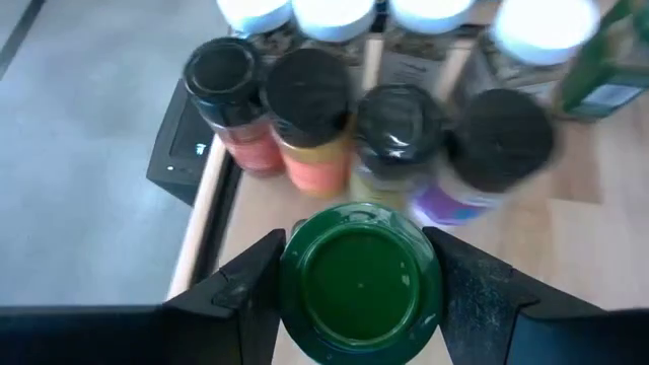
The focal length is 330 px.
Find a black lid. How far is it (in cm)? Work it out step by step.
Location: (305, 91)
Edge pixels: (289, 53), (330, 140)
Size in the image = sqrt((330 - 289)^2 + (140 - 53)^2) = 96 px
True size: about 4.8 cm
Depth = focal length * true size / size in the image = 330 * 4.8 / 96 = 16.5 cm
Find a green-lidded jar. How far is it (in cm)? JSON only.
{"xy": [361, 273], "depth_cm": 8.1}
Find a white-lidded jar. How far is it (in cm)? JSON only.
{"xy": [424, 20], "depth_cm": 18.1}
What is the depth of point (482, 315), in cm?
6.8
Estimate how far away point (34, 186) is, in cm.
120.4
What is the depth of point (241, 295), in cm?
6.3
